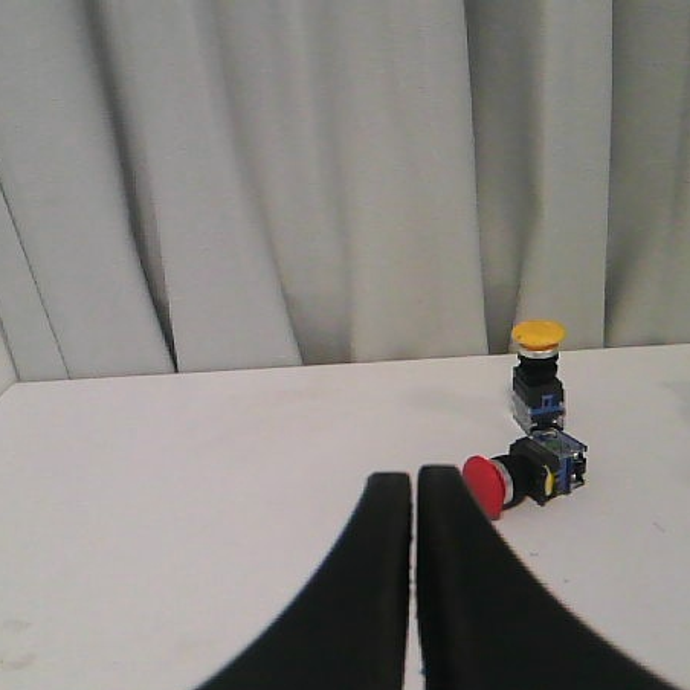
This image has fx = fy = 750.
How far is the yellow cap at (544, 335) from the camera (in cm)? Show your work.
Physical span ≈ 3.7 cm
Edges: (513, 335), (565, 335)
Span in the image = 565 - 513 = 52 px
Depth = focal length × physical span / span in the image = 750 × 3.7 / 52 = 53.4 cm
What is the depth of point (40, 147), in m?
0.59
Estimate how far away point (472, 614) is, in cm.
7.4
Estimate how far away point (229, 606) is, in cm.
41.3
